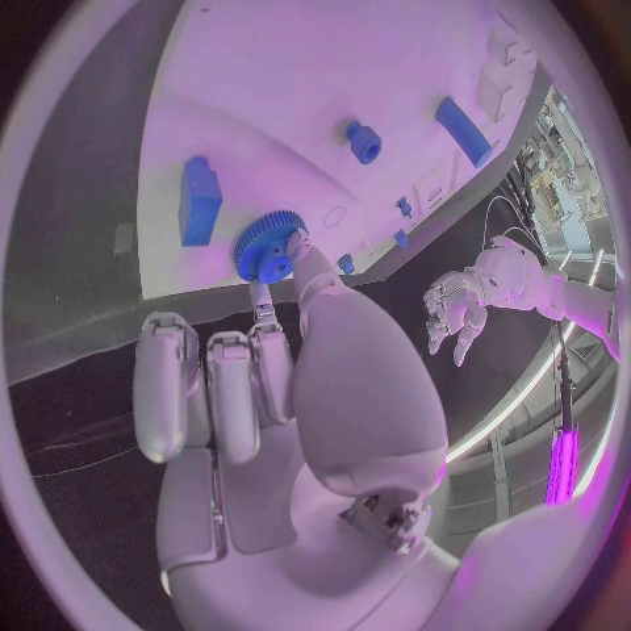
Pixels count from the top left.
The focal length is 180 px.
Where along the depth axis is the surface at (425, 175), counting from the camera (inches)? 5.9 in.
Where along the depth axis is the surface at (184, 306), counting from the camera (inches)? 5.7 in.
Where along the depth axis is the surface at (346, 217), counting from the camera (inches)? 6.4 in.
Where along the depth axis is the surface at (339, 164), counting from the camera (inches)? 3.4 in.
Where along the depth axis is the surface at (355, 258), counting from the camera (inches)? 11.2 in.
